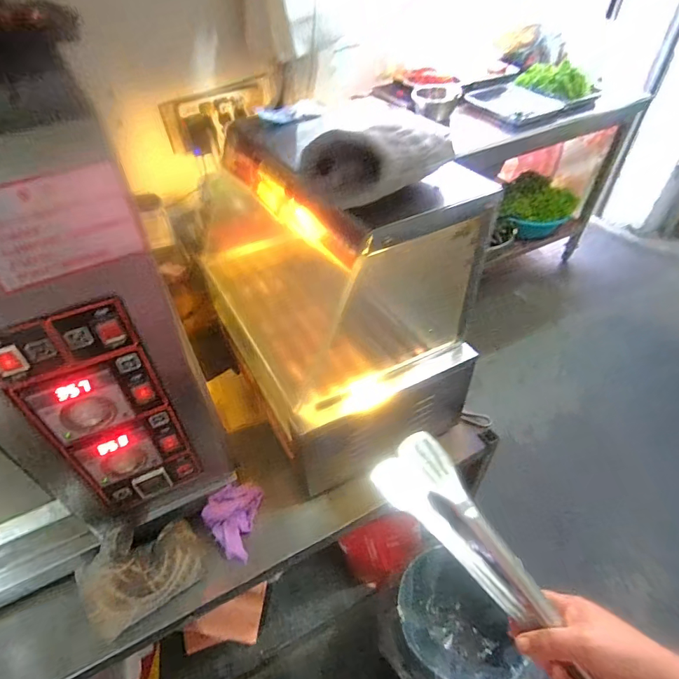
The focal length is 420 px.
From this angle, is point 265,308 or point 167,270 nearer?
point 265,308

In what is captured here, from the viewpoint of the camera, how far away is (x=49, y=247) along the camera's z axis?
1.216 feet

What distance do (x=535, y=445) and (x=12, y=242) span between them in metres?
1.707

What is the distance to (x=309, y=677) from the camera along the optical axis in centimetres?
108.2

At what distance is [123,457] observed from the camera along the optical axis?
56.0cm

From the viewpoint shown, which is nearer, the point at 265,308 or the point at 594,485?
the point at 265,308

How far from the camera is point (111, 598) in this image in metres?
0.580

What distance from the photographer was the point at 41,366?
44.1cm

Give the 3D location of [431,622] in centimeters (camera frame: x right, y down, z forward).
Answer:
(23.9, 73.5, 104.3)

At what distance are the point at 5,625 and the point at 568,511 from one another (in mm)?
1634

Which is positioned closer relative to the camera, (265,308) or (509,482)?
(265,308)

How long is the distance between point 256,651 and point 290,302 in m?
0.949

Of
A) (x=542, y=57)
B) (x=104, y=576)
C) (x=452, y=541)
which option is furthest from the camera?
(x=542, y=57)

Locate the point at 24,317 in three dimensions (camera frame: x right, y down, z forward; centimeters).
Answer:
(-30.7, -2.0, 39.9)

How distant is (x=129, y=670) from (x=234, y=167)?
1165 mm

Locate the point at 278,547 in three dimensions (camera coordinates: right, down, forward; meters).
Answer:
(-0.123, 0.420, 0.806)

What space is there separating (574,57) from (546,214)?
70.7cm

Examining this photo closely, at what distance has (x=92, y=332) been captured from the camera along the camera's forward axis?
44.4cm

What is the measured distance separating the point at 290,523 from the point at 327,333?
390 mm

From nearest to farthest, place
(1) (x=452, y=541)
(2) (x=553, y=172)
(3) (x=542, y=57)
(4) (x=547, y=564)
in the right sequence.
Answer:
(1) (x=452, y=541) < (4) (x=547, y=564) < (3) (x=542, y=57) < (2) (x=553, y=172)

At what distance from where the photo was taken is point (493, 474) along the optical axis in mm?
1623

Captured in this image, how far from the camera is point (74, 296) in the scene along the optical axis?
410 millimetres

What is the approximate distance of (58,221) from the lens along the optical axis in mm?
363
